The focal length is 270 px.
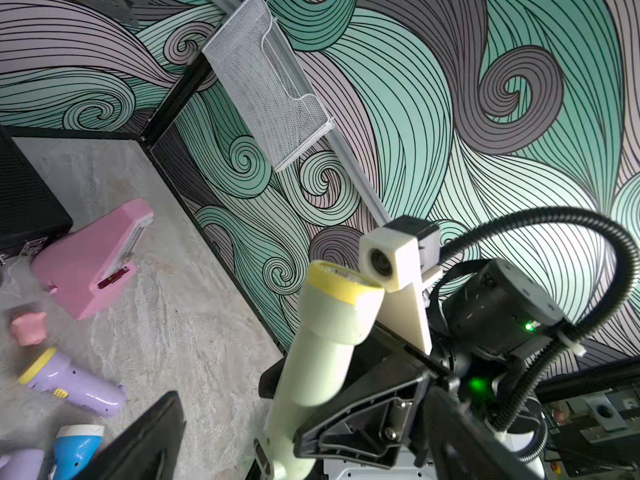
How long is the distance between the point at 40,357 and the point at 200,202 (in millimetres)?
504

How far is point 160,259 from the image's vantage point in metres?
0.56

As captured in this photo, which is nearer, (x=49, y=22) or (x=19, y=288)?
(x=19, y=288)

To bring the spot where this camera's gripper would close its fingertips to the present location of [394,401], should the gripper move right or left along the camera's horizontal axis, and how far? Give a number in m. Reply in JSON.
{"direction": "right", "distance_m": 0.052}

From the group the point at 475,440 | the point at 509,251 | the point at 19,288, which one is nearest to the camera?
the point at 475,440

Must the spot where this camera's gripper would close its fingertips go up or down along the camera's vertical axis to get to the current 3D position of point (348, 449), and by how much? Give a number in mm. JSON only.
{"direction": "down", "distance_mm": 65}

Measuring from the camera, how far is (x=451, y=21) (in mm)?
512

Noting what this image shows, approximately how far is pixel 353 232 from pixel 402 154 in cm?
19.8

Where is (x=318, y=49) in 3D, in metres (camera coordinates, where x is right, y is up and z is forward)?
(-0.005, 0.374, 0.572)

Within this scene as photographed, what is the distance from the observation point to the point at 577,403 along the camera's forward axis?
60.7 cm

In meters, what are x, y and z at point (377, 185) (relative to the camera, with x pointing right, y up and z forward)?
(0.128, 0.115, 0.621)

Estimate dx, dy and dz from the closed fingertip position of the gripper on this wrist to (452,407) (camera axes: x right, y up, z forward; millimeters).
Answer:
(45, 6, -14)

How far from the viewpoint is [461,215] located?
598 millimetres

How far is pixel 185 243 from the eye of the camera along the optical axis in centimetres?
63.5

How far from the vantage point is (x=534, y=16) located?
1.590ft

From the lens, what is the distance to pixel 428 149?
1.895 feet

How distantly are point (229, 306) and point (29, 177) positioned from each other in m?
0.43

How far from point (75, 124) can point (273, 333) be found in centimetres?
68.9

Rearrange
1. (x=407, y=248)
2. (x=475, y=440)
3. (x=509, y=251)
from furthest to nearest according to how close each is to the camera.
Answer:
(x=509, y=251), (x=407, y=248), (x=475, y=440)

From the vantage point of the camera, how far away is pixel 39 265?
0.37 meters

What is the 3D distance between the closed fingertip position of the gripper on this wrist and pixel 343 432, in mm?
91

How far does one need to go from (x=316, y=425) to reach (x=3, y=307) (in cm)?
46.3

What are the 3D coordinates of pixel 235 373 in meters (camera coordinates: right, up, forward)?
(-0.187, -0.275, 0.575)

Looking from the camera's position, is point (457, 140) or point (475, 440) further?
point (457, 140)

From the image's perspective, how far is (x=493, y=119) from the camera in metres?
0.54

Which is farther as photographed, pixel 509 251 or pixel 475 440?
pixel 509 251

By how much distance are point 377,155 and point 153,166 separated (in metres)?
0.56
